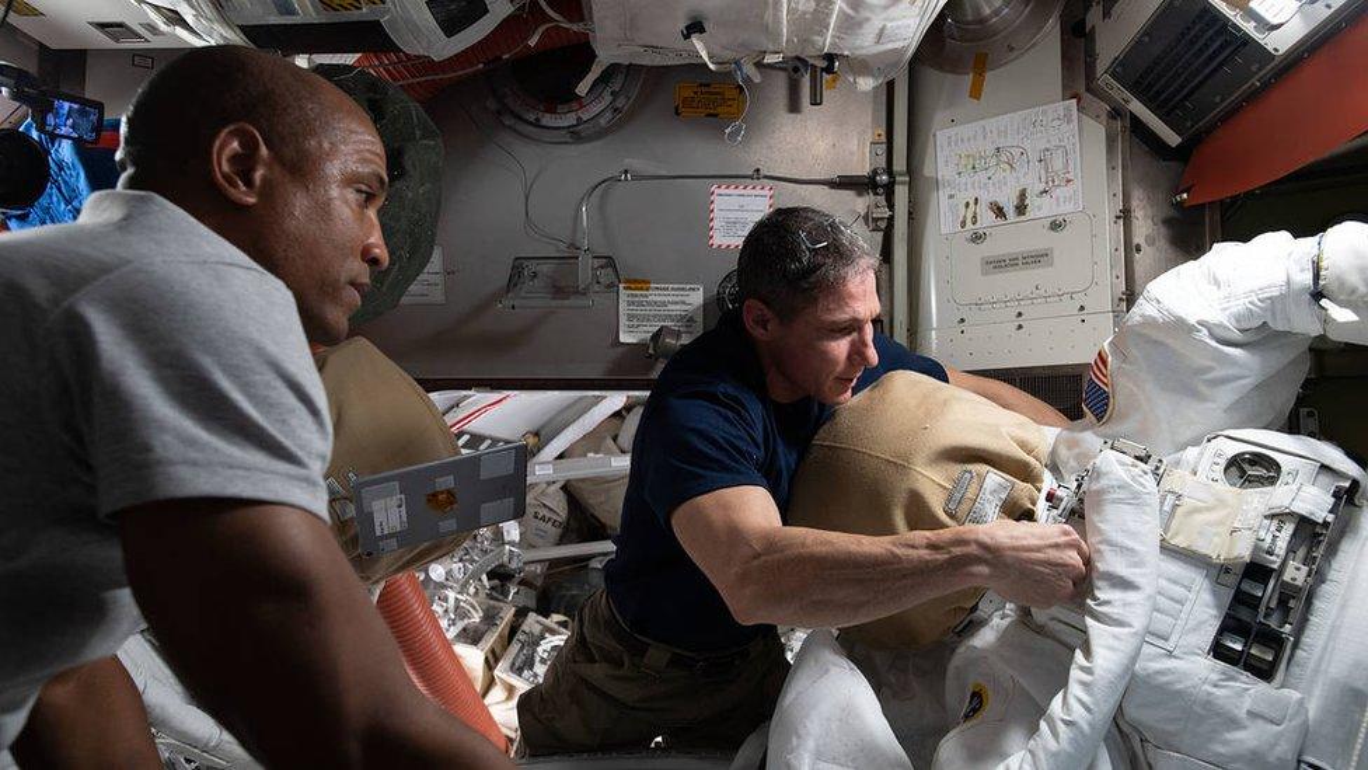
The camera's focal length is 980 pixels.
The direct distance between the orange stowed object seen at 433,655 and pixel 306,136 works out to 1.07 m.
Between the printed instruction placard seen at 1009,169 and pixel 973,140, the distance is 0.11 m.
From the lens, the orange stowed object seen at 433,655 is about 1.67 m away.
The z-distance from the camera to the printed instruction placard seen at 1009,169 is 2.23 m.
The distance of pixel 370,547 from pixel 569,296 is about 1.23 m.
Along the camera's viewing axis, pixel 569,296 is 2.52 m out.
